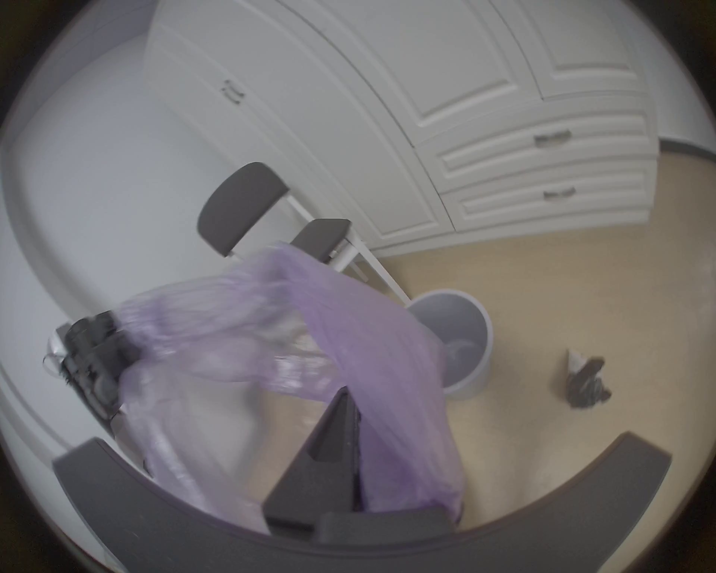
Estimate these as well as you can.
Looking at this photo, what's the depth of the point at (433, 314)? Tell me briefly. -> That's 0.471 meters.
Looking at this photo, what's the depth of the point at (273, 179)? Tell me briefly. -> That's 0.657 meters.
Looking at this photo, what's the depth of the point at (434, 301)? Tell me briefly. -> That's 0.440 meters.
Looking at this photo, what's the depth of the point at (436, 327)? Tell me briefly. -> That's 0.504 meters.
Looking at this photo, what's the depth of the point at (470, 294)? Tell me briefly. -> That's 0.614 meters.
